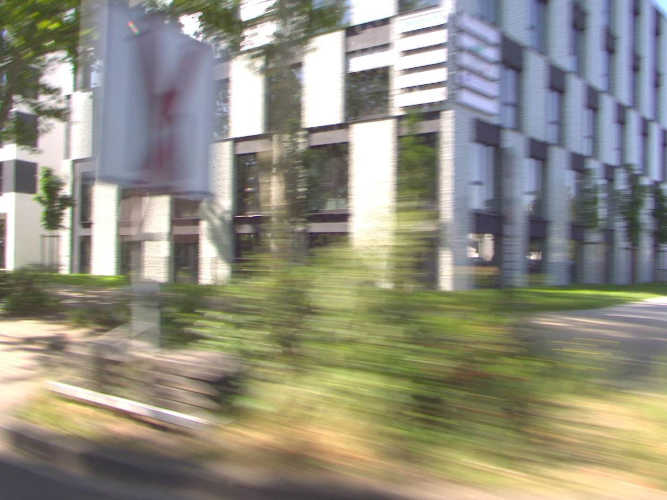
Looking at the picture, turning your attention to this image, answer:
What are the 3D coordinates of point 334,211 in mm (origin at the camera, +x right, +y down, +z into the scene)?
(59, -1554, 19267)

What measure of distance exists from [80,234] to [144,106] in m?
26.6

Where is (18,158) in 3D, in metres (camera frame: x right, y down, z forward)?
(-20.45, -5.75, 30.98)

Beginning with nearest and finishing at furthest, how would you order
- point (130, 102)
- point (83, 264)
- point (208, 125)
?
point (130, 102) < point (208, 125) < point (83, 264)

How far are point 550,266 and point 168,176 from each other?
815 inches

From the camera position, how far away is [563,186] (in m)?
22.1

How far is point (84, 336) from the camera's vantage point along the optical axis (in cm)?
744

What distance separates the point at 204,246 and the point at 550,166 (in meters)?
16.8

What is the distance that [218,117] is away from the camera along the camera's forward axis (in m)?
4.81

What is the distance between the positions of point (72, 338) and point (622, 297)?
584 inches

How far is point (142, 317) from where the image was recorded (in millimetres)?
7069

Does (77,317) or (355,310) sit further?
(77,317)

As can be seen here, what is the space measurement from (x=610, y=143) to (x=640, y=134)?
5.21m

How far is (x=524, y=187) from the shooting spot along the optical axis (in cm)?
1984

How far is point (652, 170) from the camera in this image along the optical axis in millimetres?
30065

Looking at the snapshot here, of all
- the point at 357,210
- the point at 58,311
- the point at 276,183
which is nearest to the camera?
the point at 276,183

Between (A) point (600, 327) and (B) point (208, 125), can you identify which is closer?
(B) point (208, 125)

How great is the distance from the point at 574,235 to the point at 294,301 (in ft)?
70.9

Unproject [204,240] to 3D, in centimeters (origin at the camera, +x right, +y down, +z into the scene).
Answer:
(-617, -45, 2246)

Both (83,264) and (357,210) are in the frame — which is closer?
(357,210)

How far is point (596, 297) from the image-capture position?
44.5 feet

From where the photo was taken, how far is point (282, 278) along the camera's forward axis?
5.20 meters

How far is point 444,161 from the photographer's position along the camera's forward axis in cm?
1679
